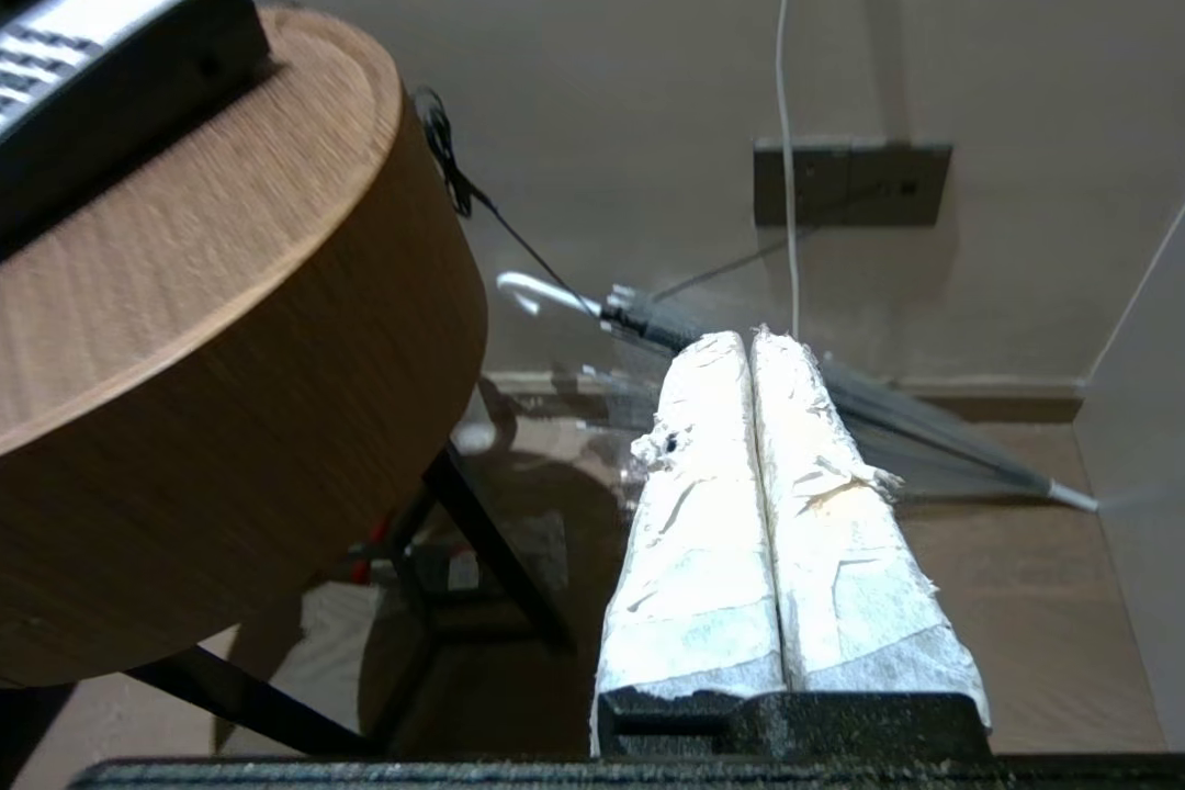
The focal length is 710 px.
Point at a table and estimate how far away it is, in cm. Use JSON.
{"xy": [200, 362], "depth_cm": 27.3}
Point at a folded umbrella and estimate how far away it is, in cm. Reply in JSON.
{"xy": [914, 428], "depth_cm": 79.0}
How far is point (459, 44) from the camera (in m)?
0.579
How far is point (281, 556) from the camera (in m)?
0.352
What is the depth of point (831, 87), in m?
0.581
